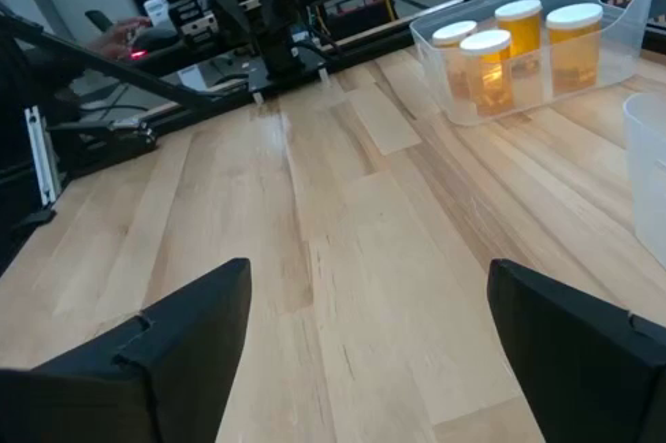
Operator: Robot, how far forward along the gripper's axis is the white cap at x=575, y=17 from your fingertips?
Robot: 32.8 cm or so.
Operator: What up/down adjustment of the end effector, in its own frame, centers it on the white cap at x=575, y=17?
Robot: The gripper should go 7.0 cm up.
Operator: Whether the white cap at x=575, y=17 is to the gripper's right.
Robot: yes
